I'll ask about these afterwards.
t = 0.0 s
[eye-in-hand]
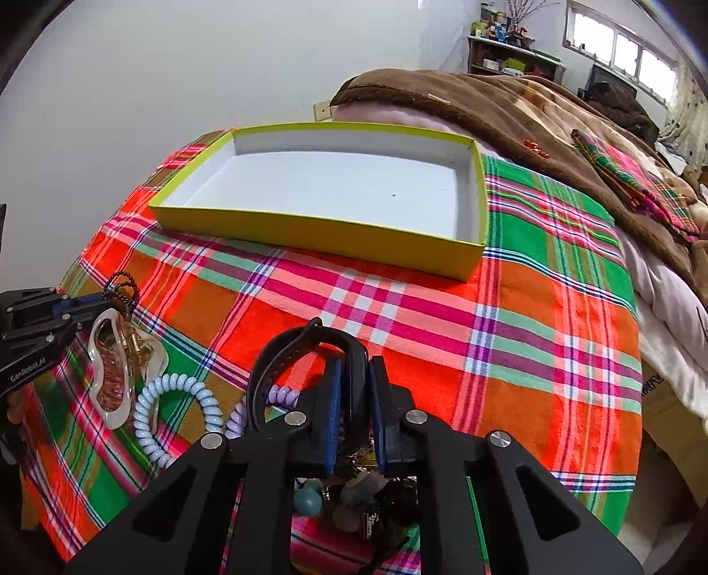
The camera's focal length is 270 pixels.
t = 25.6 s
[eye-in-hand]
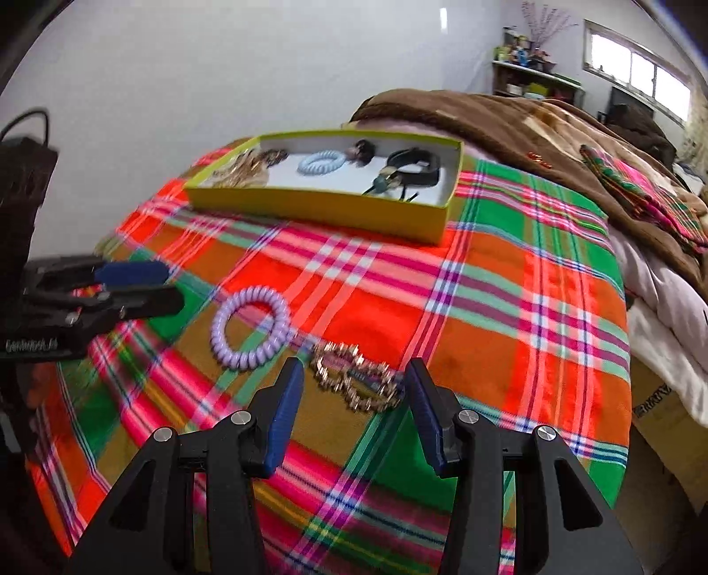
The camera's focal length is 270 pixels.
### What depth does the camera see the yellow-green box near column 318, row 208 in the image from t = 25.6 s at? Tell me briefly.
Its depth is about 19.9 cm.

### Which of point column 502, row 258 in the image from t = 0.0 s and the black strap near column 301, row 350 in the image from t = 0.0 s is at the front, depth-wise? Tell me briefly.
The black strap near column 301, row 350 in the image from t = 0.0 s is nearer.

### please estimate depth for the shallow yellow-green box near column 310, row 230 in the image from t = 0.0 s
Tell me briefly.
Close to 16.1 cm.

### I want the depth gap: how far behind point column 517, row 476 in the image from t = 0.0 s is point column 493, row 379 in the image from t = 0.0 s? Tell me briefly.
My estimate is 7.2 cm.

